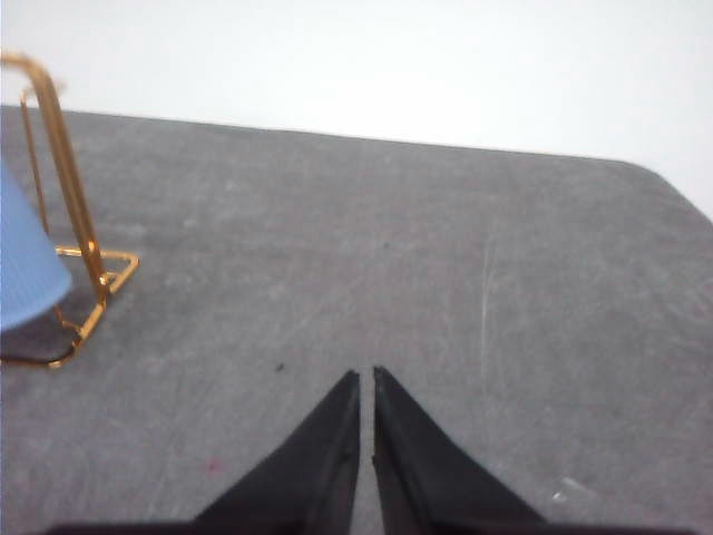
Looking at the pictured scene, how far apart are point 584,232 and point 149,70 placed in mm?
587

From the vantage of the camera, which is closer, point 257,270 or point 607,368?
point 607,368

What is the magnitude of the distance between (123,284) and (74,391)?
10.8 centimetres

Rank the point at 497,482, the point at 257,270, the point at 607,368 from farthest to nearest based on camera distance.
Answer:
the point at 257,270 → the point at 607,368 → the point at 497,482

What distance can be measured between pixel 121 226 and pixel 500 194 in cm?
40.5

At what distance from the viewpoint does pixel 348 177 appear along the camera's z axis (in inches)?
23.41

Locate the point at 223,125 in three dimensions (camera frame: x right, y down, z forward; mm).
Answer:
(-199, -196, 704)

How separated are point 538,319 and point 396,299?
11.4 centimetres

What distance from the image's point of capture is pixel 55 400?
0.296m

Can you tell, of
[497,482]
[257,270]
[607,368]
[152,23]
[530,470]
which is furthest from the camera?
[152,23]

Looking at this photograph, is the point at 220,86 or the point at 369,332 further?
the point at 220,86

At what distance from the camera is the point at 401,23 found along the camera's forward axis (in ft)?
2.110

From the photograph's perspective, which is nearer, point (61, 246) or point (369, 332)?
point (369, 332)

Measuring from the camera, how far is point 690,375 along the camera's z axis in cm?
36.1

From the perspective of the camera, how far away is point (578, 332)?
0.391 m

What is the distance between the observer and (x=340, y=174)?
602mm

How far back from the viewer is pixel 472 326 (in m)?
0.386

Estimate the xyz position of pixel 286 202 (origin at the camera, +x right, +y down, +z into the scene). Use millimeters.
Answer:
(-84, -67, 531)

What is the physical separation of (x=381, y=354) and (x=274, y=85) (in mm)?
475

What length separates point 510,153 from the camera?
71.4 centimetres

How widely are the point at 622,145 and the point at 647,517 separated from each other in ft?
1.901

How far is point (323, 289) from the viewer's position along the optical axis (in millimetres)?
409

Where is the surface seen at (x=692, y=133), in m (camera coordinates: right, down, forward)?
(0.450, -0.184, 0.699)
